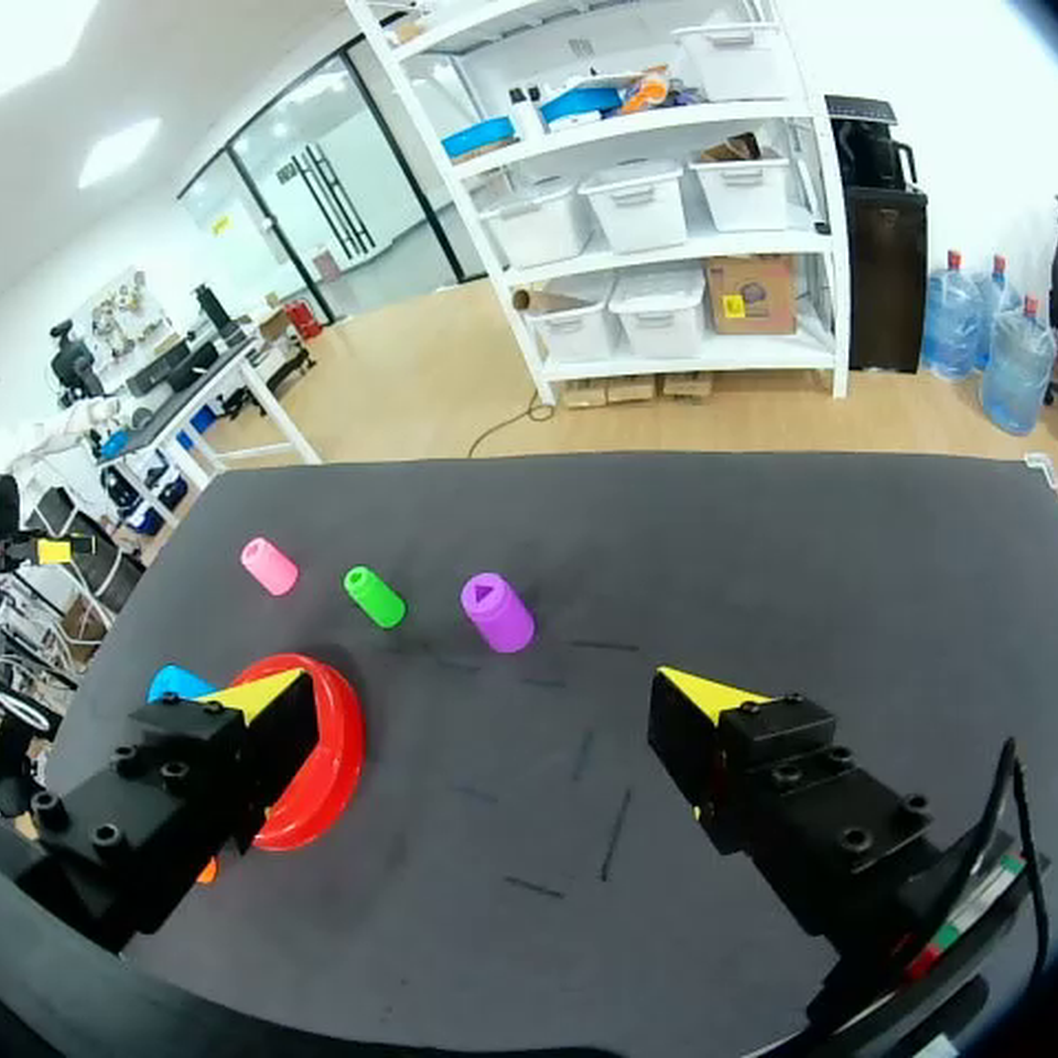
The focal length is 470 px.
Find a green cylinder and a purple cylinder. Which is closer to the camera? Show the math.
Green cylinder: pixel (364, 585), depth ≈ 34.5 cm
Purple cylinder: pixel (492, 605), depth ≈ 28.3 cm
Comparison: 28.3 < 34.5
Closer to the camera: purple cylinder
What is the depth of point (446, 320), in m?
2.83
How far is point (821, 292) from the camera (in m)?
1.21
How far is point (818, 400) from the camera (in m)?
1.20
